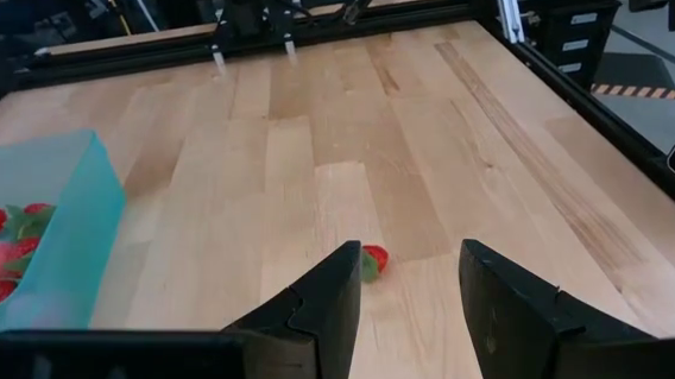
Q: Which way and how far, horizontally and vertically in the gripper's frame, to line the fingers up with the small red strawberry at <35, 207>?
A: Left: 29.6 cm, then down: 6.4 cm.
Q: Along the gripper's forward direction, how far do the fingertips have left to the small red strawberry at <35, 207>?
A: Roughly 19.6 cm.
